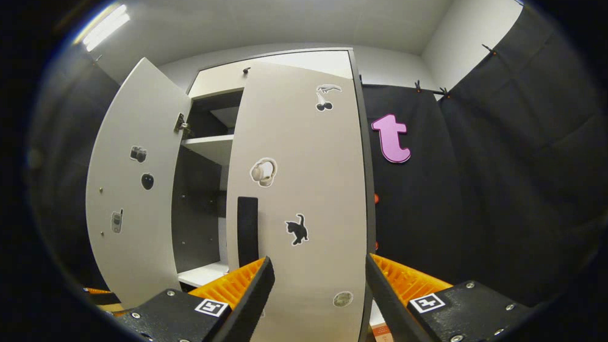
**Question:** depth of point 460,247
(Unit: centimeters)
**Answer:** 64.5 cm.

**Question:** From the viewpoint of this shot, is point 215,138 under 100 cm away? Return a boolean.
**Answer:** True

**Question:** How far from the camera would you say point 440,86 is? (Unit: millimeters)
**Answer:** 1265 mm.

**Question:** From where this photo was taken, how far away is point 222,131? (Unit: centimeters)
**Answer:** 71.2 cm.

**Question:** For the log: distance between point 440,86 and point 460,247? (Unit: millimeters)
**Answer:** 1503 mm.

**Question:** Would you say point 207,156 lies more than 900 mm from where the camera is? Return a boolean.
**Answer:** False

